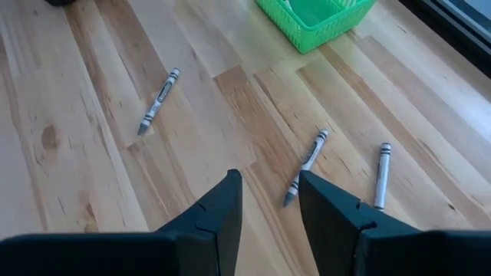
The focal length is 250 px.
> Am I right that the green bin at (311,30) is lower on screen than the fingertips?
No.
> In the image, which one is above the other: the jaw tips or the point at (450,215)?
In the image, the jaw tips are above the point at (450,215).
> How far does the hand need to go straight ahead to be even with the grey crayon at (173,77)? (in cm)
That'd be 21.4 centimeters.
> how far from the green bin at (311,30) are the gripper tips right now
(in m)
Estimated at 0.203 meters.
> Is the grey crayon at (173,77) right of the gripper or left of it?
Left!
